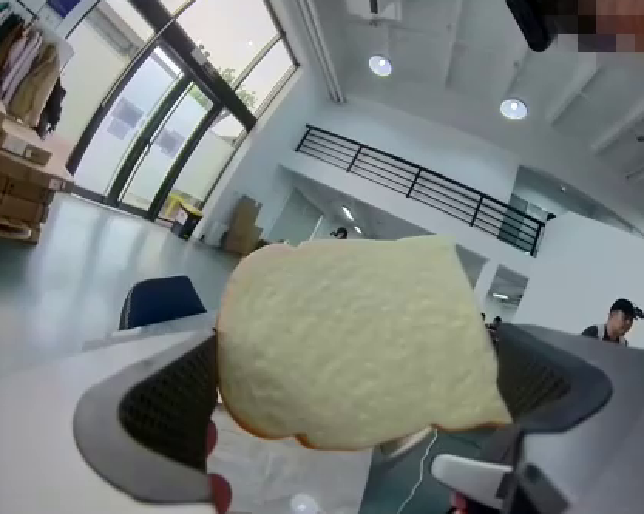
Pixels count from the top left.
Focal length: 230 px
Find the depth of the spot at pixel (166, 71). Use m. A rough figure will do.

2.5 metres

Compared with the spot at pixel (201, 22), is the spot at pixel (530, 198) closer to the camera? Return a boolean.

False

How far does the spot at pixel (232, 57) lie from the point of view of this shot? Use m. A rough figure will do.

3.1 metres

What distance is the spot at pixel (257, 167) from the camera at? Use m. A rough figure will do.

4.9 metres

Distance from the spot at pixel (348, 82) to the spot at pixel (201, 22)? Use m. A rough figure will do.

4.2 metres

